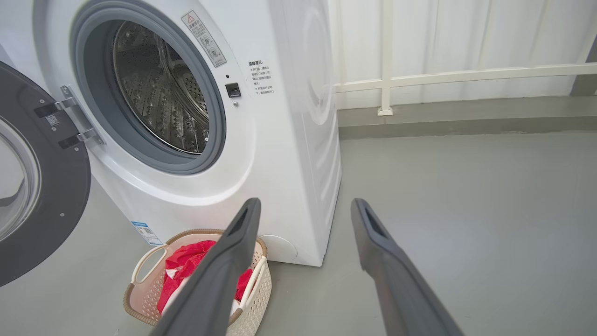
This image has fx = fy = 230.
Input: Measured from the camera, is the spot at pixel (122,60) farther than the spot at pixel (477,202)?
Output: no
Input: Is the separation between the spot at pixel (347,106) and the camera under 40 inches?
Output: no
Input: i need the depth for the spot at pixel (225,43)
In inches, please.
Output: 13.7 inches
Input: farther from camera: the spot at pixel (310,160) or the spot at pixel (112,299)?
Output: the spot at pixel (112,299)
